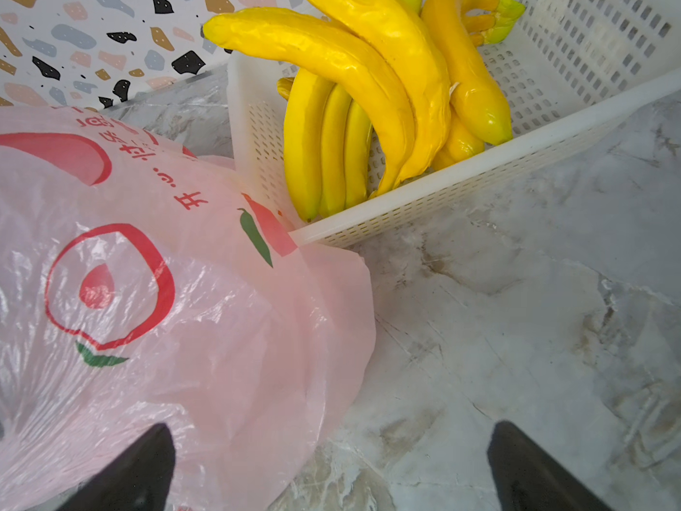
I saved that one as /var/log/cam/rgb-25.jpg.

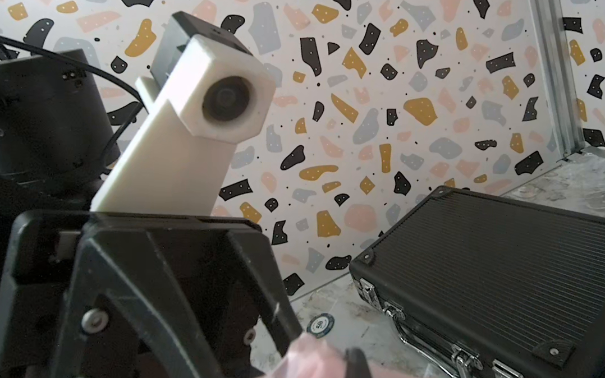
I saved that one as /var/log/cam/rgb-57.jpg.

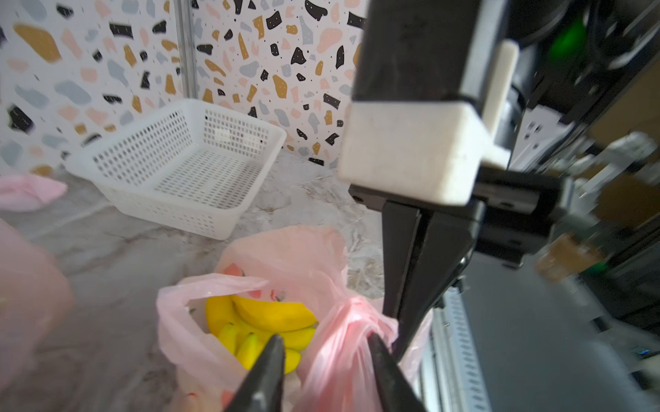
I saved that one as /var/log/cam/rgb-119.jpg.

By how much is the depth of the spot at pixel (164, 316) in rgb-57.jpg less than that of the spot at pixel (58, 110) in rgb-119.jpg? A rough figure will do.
318 mm

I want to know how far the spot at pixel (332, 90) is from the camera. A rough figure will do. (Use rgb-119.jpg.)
approx. 671 mm

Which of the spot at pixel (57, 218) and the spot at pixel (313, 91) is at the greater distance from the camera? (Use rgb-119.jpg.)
the spot at pixel (313, 91)

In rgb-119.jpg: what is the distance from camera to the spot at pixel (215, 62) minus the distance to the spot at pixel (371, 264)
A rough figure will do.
approx. 183 mm

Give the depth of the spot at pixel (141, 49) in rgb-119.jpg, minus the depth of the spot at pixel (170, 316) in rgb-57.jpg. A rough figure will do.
432 mm

